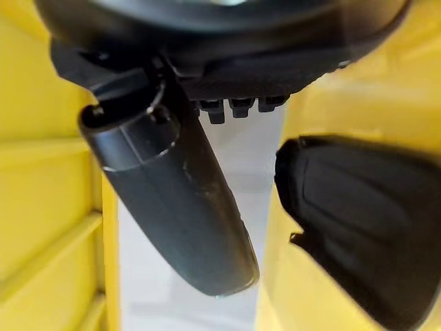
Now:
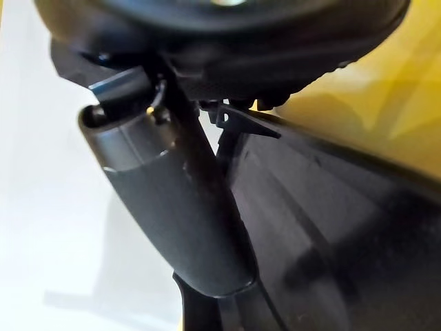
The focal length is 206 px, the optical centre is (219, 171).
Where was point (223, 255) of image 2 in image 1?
on the gripper
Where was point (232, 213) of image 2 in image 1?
on the gripper
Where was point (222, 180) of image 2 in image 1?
on the gripper
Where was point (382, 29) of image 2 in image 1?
on the gripper
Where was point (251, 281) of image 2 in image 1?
on the gripper
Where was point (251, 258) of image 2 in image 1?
on the gripper
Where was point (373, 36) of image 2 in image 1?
on the gripper
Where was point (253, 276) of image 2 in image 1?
on the gripper
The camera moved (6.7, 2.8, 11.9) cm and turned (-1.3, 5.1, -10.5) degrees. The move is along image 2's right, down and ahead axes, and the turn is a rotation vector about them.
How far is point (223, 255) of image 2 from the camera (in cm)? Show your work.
Same point in image 1: it moves with the camera, so can't triangulate
Depth by eye ≈ 7.7 cm
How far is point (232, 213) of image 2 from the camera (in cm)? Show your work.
Same point in image 1: it moves with the camera, so can't triangulate
Depth by eye ≈ 7.6 cm
